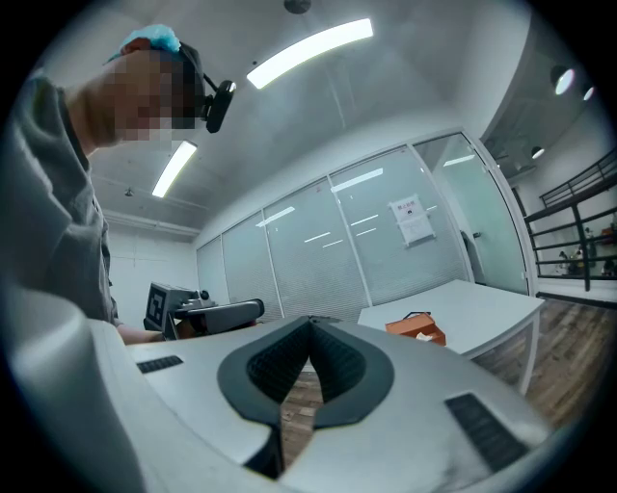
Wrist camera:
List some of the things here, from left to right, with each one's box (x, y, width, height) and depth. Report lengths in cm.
orange tissue box: [386, 313, 60, 34]; 55.3 cm
white paper sign: [389, 195, 35, 26]; 133.9 cm
white paper sign: [398, 214, 37, 32]; 129.1 cm

